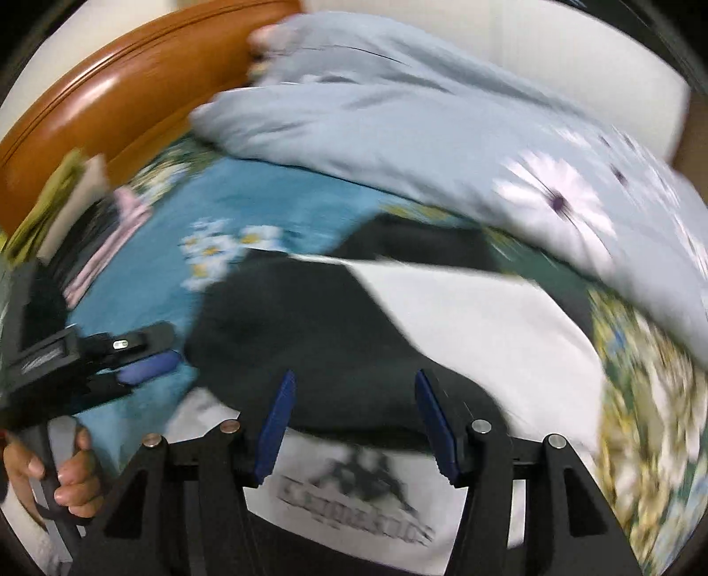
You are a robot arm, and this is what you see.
- Given 100 cm, is pixel (312, 73) nearer the camera than that? (yes/no)
= yes
- Which one is more in the foreground, pixel (355, 452) or pixel (563, 259)?
= pixel (355, 452)
- Which one is deeper in the image, pixel (289, 293) or pixel (549, 208)?
= pixel (549, 208)
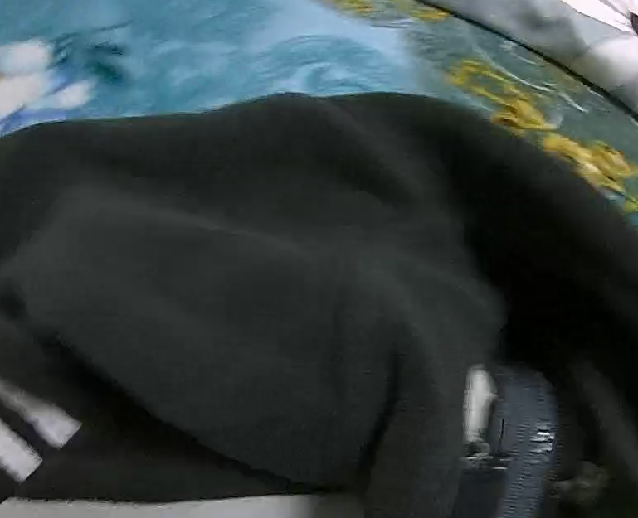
- Given 20 cm, is pixel (211, 360) nearer the camera than that? (yes/no)
= yes
- Which one is more in the foreground, pixel (609, 29) or pixel (610, 237)?
= pixel (610, 237)
- Which one is deeper in the image, pixel (100, 452) or pixel (55, 142)?
= pixel (55, 142)
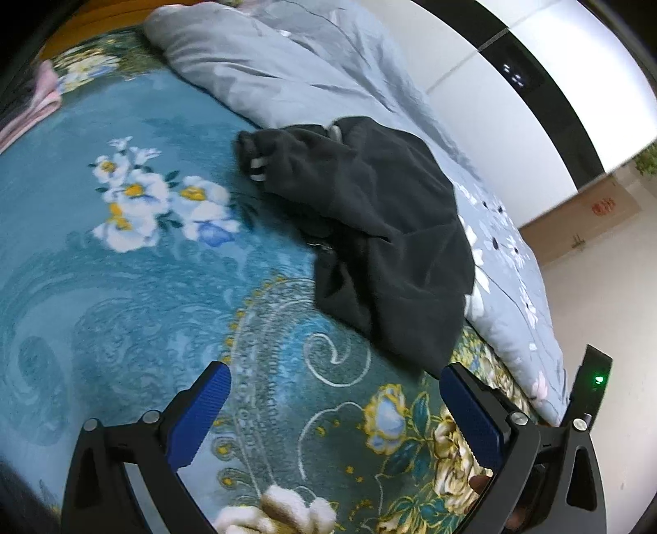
- Given 58 cm, is pixel (210, 88) nearer the camera than that? (yes/no)
= yes
- Which one is more in the foreground, pixel (344, 173) or pixel (419, 403)?
= pixel (344, 173)
- Which one is deeper in the image, pixel (468, 179) or pixel (120, 364)?
= pixel (468, 179)
